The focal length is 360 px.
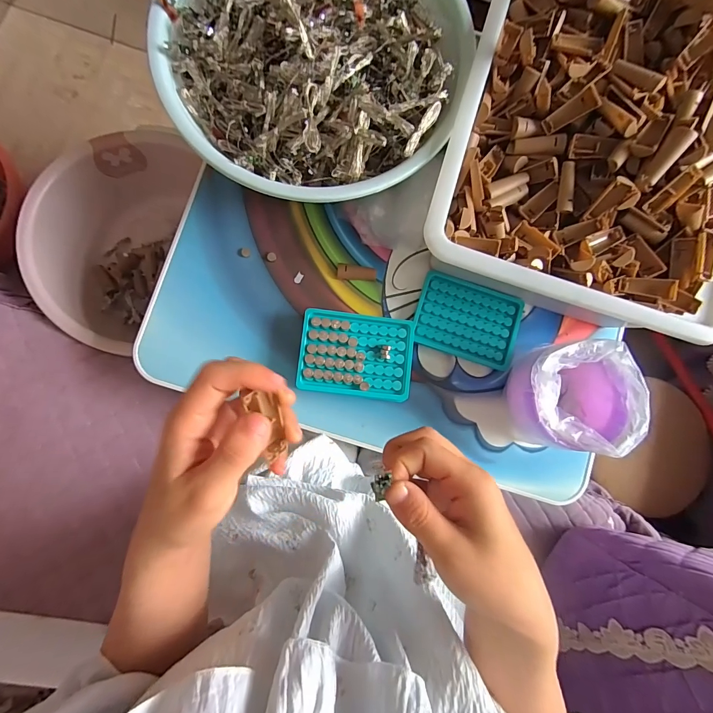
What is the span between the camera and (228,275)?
0.453m

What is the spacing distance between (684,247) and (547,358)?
18.7cm

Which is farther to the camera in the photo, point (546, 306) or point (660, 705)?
point (546, 306)

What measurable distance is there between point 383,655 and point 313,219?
44.6cm

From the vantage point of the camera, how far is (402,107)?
0.360m

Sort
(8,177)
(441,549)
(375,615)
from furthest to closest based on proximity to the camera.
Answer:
(8,177)
(375,615)
(441,549)

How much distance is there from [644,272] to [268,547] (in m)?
0.479

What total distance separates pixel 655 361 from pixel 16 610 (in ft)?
4.304

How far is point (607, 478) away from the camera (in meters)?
0.706

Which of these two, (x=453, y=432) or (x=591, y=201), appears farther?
(x=453, y=432)

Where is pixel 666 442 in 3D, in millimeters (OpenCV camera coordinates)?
(613, 169, 714)

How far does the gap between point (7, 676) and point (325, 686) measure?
0.482 meters

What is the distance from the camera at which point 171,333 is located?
442 mm

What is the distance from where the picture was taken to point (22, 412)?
18.26 inches

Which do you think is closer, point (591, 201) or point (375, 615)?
point (375, 615)

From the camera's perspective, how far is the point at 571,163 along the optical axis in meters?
0.370

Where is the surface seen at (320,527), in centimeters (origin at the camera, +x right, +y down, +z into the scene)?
(-3.7, 17.5, 36.9)

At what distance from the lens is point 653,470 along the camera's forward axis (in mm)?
708

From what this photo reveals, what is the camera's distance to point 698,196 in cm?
36.1

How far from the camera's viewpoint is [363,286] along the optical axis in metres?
0.464

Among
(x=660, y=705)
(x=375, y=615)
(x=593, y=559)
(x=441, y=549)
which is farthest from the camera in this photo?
(x=593, y=559)

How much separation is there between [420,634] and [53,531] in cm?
48.6

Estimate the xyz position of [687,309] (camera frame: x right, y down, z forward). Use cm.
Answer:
(34.6, -4.9, 37.7)
